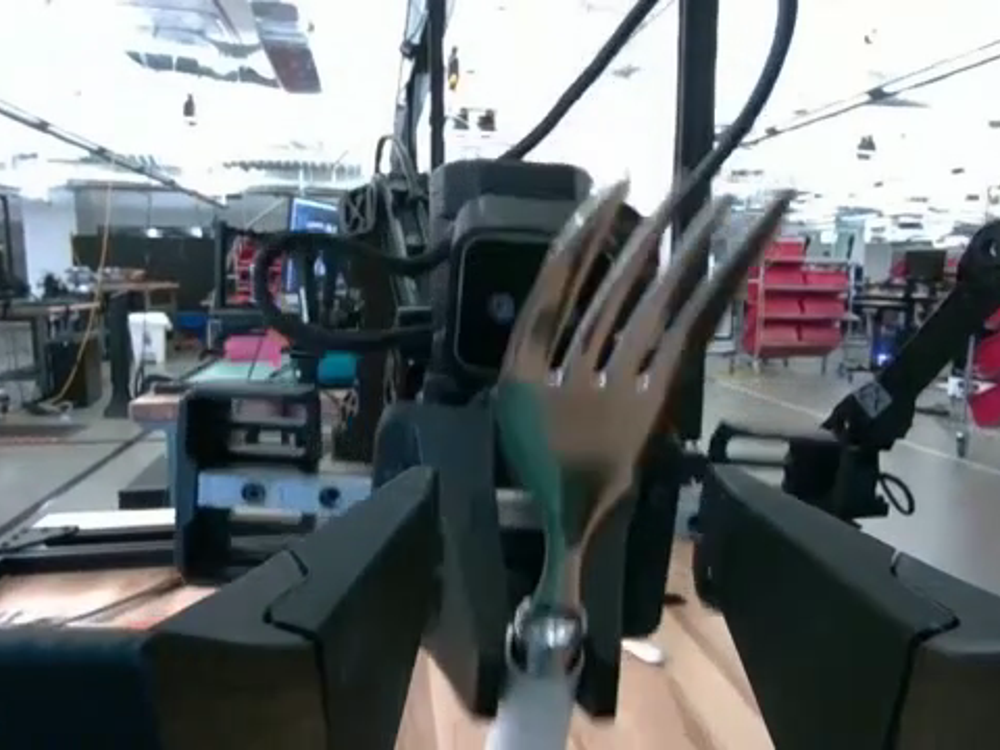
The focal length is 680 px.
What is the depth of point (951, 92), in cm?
468.4
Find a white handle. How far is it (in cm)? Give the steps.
Position in the image: (540, 711)
Opposite edges: (498, 711), (570, 714)
Span in the image = √((570 - 498)² + (714 - 711)²) = 72 px
Physical span ≈ 1.2 cm
Distance from the camera = focal length × physical span / span in the image = 680 × 1.2 / 72 = 11.3 cm
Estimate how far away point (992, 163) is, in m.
4.861
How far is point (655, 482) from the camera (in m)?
0.172
